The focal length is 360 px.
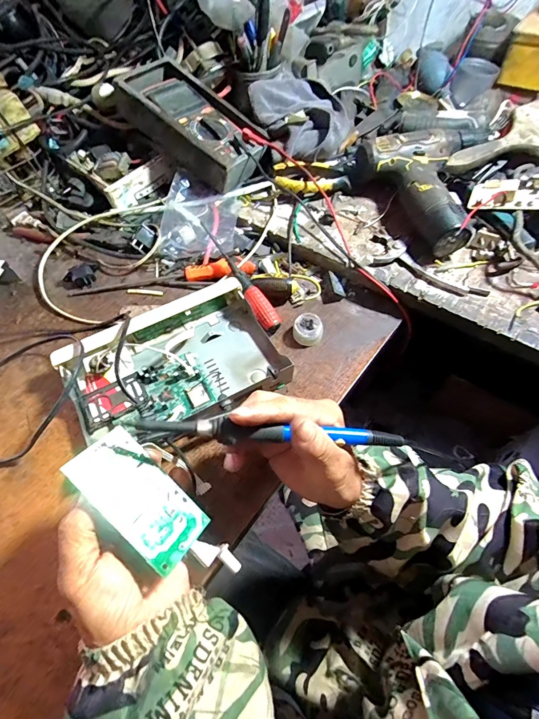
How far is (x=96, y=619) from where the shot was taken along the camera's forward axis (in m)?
0.223

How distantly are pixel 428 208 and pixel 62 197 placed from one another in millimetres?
546

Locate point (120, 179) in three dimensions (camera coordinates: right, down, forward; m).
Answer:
(-0.222, -0.267, 0.529)

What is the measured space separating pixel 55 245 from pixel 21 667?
1.579 ft

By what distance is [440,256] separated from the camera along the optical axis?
1.439 ft

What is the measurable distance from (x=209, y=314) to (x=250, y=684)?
1.151 feet

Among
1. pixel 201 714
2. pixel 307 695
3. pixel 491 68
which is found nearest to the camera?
pixel 201 714

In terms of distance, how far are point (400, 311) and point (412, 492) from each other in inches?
8.80

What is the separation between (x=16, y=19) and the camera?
57.8 cm

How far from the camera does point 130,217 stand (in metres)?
0.540

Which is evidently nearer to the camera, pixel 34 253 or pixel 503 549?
pixel 503 549

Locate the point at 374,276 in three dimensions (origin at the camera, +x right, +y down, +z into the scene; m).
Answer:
(0.128, -0.101, 0.433)

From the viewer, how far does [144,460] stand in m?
0.275

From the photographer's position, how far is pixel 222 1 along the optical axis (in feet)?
1.839

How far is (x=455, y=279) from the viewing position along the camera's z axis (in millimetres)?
428

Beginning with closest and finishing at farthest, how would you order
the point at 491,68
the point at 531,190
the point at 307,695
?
the point at 307,695
the point at 531,190
the point at 491,68

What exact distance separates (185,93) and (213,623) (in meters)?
0.660

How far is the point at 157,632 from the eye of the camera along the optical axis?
23.4 centimetres

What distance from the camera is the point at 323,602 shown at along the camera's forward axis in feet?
1.489

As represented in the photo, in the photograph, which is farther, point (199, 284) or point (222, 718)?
point (199, 284)

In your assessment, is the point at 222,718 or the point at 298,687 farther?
the point at 298,687

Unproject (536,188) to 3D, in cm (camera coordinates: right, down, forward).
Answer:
(32.9, -21.1, 43.9)

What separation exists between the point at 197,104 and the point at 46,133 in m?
0.251
